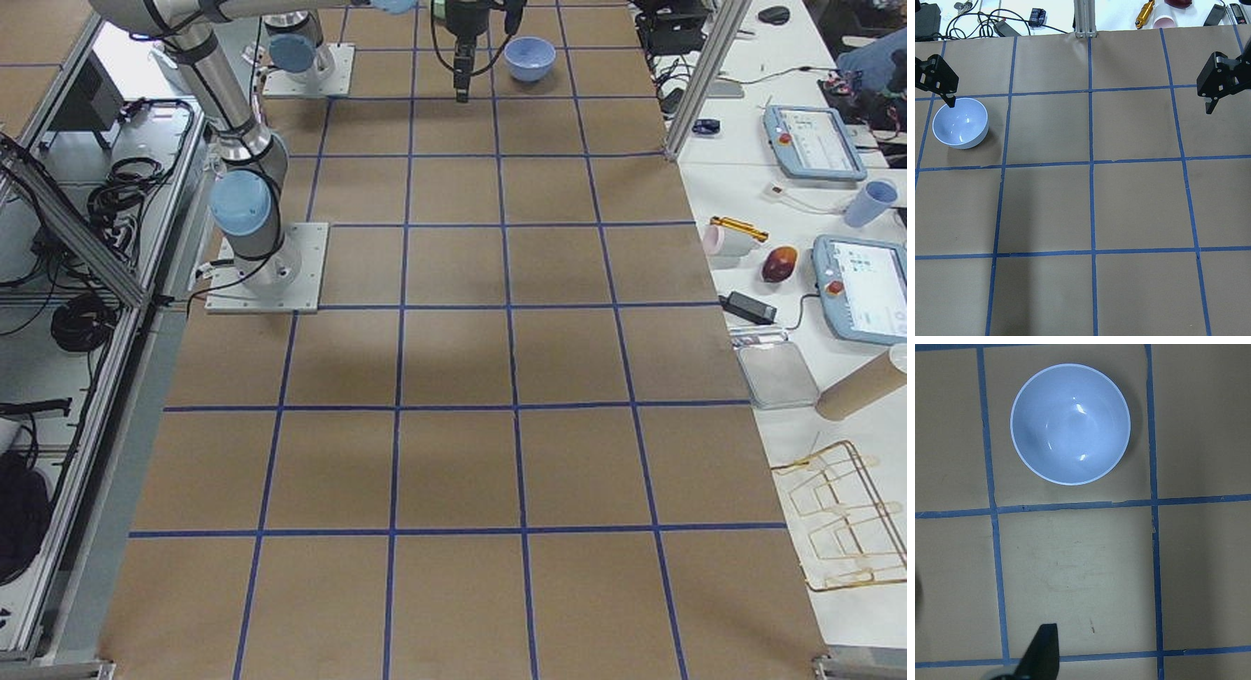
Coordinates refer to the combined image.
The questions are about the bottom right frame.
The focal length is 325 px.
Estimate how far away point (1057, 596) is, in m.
0.50
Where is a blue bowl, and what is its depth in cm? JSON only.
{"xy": [1070, 424], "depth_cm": 46.4}
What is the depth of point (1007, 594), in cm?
50.0
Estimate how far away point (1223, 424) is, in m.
0.48
